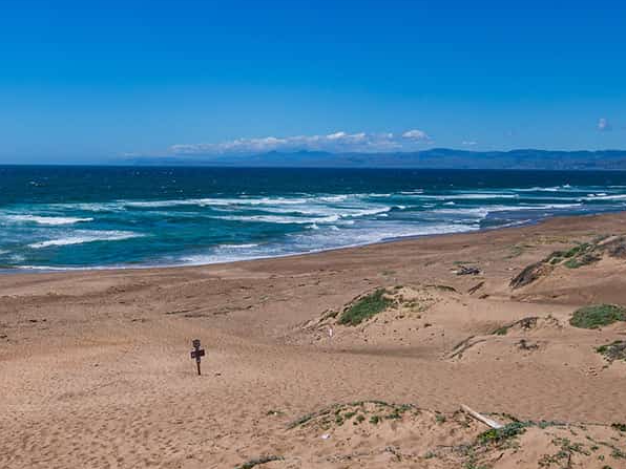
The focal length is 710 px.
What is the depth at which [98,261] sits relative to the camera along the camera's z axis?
38.9 m

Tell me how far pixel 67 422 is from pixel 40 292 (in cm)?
1847

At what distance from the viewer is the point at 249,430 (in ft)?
35.5

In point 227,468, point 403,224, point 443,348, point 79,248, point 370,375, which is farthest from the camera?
point 403,224

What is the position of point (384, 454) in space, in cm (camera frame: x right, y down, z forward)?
(82, 263, 838)

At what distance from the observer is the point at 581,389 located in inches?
531

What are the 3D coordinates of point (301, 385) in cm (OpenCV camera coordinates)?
(-27, 310, 1423)

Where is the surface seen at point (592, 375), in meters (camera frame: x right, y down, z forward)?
(5.48, 2.85, 14.66)

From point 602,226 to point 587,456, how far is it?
5293 cm

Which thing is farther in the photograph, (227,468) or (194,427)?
(194,427)

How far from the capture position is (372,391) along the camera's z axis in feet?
44.7

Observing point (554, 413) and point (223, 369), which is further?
point (223, 369)

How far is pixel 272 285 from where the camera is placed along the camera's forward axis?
30.9m

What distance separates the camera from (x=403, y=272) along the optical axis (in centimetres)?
3389

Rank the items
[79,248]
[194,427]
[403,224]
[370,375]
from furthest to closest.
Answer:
[403,224]
[79,248]
[370,375]
[194,427]

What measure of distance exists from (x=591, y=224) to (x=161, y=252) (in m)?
34.7

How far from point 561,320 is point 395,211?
5774 centimetres

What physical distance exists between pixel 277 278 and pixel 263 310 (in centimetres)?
687

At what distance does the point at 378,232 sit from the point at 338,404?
44351mm

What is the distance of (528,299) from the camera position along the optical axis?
76.4ft

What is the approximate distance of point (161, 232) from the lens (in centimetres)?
5253

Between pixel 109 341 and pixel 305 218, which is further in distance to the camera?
pixel 305 218

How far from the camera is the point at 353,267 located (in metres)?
36.8
